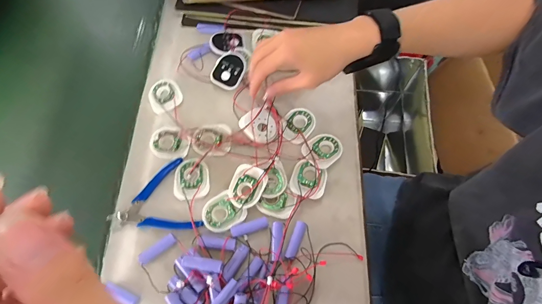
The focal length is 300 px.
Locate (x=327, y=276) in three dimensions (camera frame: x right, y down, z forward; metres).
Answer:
(0.072, 0.160, 0.386)

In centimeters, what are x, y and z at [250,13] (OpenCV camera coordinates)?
(-3.5, -24.0, 52.4)

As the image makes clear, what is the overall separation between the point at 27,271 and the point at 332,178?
1.214ft

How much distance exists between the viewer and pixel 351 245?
1.294 ft

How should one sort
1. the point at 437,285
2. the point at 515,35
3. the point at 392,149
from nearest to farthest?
the point at 515,35 < the point at 437,285 < the point at 392,149

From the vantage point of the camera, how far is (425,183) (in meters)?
0.529

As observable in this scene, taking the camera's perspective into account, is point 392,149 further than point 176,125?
Yes

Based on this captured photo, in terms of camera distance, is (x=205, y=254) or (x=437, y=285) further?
(x=437, y=285)

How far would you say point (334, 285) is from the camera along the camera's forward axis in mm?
383

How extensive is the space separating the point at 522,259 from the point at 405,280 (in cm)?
20.0

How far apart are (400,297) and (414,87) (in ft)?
2.486

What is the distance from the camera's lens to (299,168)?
0.427 metres

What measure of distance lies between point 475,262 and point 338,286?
0.184m

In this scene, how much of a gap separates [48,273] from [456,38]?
44.4 centimetres

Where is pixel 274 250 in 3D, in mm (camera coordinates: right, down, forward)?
(5, 126, 388)

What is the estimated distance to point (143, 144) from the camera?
1.502 ft

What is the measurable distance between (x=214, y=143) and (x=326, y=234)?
20.5 centimetres

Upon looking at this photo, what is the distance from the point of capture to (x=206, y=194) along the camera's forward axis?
1.400 ft

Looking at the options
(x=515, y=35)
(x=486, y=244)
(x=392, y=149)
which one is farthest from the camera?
(x=392, y=149)

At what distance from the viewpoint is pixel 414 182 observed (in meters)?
0.553

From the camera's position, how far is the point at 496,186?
349mm

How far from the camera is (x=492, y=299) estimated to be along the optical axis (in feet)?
1.130

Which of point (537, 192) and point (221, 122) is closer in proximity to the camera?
point (537, 192)
